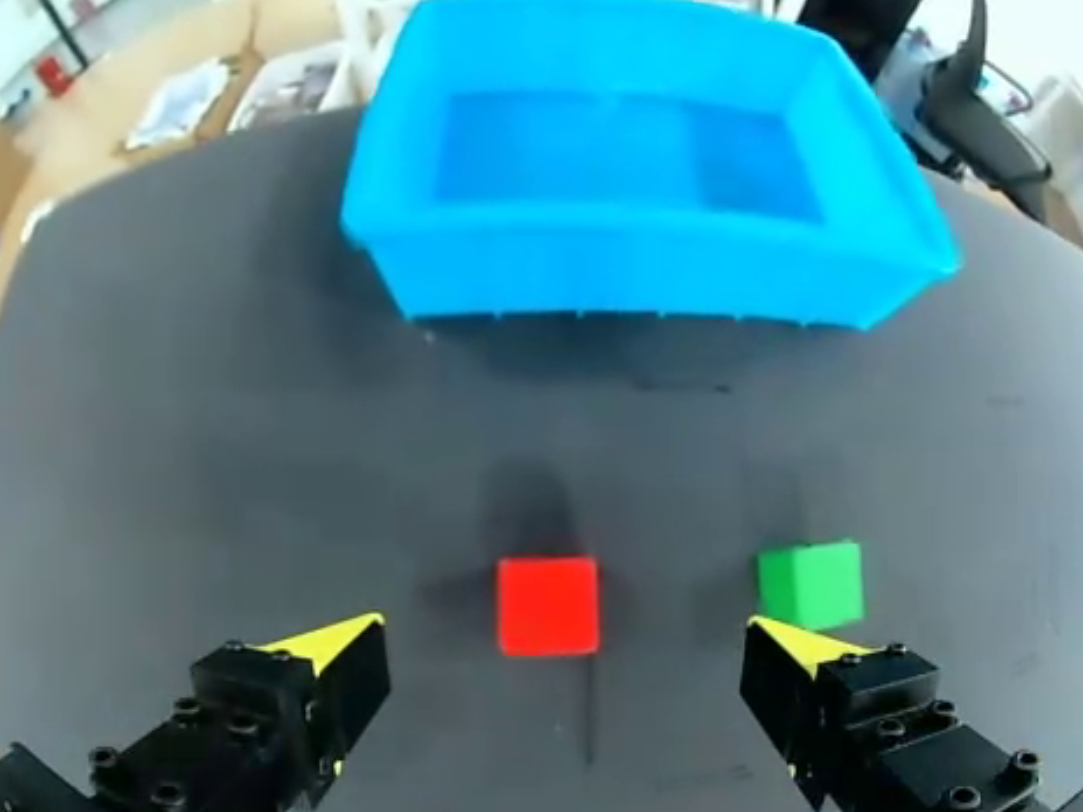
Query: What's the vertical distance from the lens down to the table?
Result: approximately 183 millimetres
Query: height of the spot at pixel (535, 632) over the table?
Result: approximately 29 millimetres
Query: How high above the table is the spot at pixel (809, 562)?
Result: approximately 29 millimetres
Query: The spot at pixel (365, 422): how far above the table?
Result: approximately 0 millimetres
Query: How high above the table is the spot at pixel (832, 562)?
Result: approximately 29 millimetres
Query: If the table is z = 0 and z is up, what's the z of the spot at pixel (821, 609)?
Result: approximately 29 millimetres
